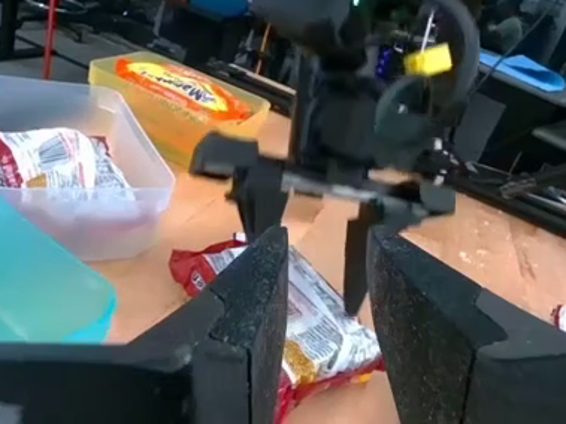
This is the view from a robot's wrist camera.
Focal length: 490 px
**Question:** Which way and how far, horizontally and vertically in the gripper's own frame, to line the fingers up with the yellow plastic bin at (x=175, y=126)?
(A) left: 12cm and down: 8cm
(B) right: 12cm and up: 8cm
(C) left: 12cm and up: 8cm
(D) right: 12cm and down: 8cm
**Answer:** A

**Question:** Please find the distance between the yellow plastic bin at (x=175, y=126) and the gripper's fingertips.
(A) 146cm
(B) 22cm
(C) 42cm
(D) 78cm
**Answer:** C

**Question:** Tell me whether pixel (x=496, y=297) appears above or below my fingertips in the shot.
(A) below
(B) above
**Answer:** A

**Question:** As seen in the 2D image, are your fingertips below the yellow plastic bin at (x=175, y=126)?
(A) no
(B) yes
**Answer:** B

